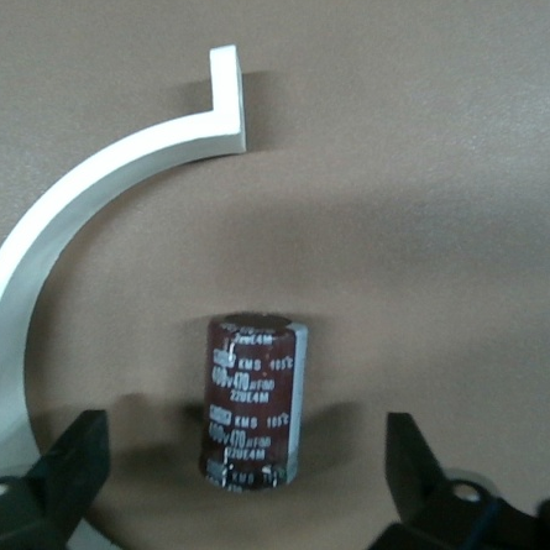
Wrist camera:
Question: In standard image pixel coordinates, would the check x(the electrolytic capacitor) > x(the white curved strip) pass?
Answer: Yes.

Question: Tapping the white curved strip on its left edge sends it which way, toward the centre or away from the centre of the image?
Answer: Toward the centre.

